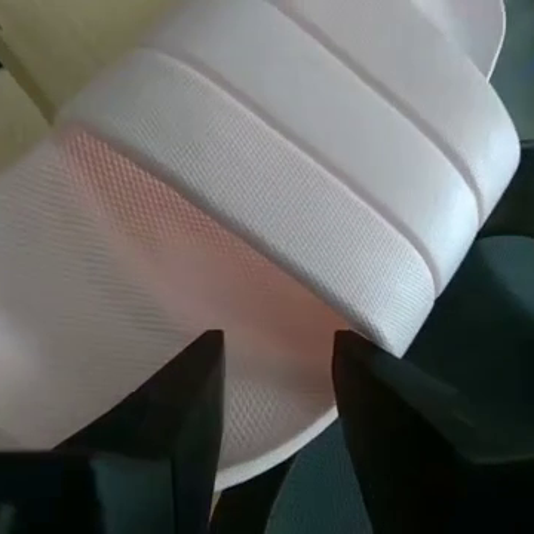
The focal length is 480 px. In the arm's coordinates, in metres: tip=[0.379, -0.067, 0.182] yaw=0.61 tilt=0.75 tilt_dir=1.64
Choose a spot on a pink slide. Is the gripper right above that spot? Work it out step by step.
Pink slide: pixel (97, 297)
Spot straight below the gripper: (259, 355)
Error right in the image ≈ -0.039 m
Error up in the image ≈ 0.013 m
Image right, in the arm's axes = (cos(yaw), sin(yaw)) = (cos(0.61), sin(0.61)) = (0.820, 0.573)
Image up, in the arm's axes = (-sin(yaw), cos(yaw)) = (-0.573, 0.820)
Move = error right * image right + error up * image up = -0.039 * (0.820, 0.573) + 0.013 * (-0.573, 0.820) = (-0.039, -0.012) m
Target = tip + move = (0.379, -0.067) + (-0.039, -0.012) = (0.340, -0.079) m
Distance to move = sqrt((-0.039)^2 + (-0.012)^2) = 0.041 m
Lined up (within 0.02 m)? 0.041 >= 0.02, so no
